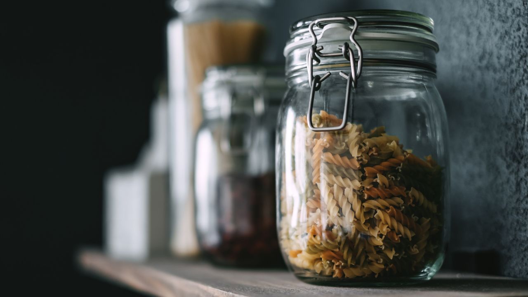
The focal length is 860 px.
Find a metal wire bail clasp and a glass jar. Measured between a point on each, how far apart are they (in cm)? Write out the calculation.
Metal wire bail clasp: at (344, 53), depth ~ 54.0 cm
Glass jar: at (363, 150), depth ~ 53.0 cm
Gap across the image ~ 6.2 cm
Depth gap = 54.0 - 53.0 = 1.0 cm
Straight-line distance = sqrt(gap across the image**2 + depth gap**2) = sqrt(6.2**2 + 1.0**2) = 6.3 cm
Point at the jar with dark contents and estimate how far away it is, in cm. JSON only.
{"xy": [239, 165], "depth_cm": 70.4}
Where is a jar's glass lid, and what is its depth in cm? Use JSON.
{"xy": [371, 28], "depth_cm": 54.8}
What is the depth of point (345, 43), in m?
0.540
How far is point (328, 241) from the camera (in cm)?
53.2
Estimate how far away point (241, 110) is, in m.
0.716
